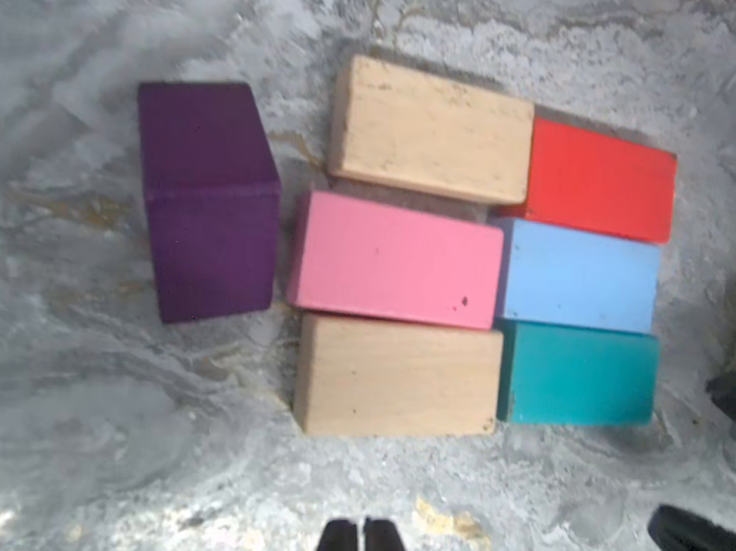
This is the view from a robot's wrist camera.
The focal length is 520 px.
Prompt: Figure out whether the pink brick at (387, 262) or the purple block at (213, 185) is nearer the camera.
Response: The purple block.

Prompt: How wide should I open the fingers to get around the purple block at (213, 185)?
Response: ~3 cm.

